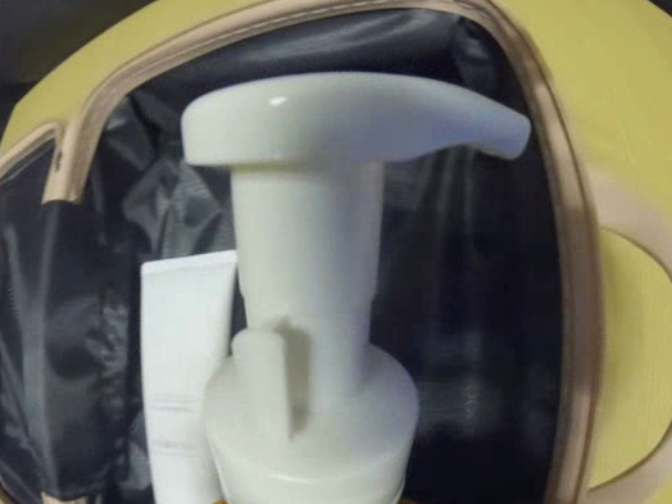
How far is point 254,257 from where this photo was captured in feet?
0.21

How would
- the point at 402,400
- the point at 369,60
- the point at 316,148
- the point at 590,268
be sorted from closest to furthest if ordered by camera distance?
the point at 316,148
the point at 402,400
the point at 590,268
the point at 369,60

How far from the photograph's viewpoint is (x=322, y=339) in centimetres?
6.6

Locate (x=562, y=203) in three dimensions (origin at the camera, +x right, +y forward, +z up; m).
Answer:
(0.067, 0.114, 0.020)

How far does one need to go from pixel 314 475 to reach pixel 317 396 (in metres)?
0.02

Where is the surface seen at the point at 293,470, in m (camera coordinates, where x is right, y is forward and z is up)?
(-0.007, 0.065, -0.043)

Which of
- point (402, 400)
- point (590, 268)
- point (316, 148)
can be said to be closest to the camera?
point (316, 148)

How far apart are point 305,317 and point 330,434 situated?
0.03m

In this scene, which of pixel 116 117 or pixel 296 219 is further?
pixel 116 117

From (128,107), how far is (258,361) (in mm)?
224

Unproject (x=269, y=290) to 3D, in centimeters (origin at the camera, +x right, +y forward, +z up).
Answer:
(-1.0, 6.5, -0.7)

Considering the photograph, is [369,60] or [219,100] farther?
[369,60]

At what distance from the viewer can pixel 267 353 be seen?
6.5cm

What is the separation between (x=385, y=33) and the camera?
0.17m

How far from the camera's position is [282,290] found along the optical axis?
0.209 feet

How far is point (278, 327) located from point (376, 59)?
170 millimetres

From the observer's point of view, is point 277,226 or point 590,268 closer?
point 277,226

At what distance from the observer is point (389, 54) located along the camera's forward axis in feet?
0.59

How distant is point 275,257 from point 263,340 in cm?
1.5

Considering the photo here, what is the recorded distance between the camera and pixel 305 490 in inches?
2.52

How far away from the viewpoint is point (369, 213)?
0.06 m

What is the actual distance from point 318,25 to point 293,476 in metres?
0.21

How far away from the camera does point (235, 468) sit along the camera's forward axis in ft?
0.23
